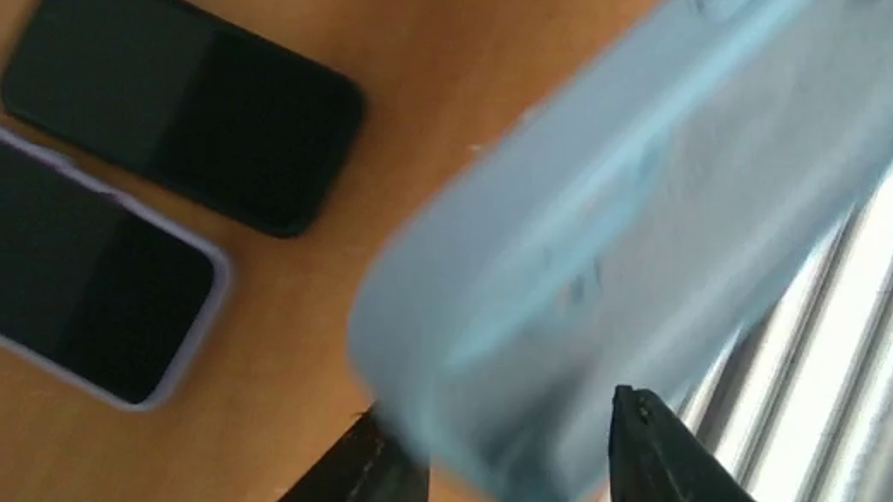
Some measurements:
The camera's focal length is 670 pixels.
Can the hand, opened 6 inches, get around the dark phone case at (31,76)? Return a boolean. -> True
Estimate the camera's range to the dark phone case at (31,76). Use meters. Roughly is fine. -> Approximately 0.28 meters
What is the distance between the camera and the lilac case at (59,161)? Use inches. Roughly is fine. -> Approximately 11 inches
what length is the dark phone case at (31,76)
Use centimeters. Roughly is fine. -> Approximately 15 centimeters
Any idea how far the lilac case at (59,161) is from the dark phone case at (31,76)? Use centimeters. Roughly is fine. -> Approximately 4 centimeters
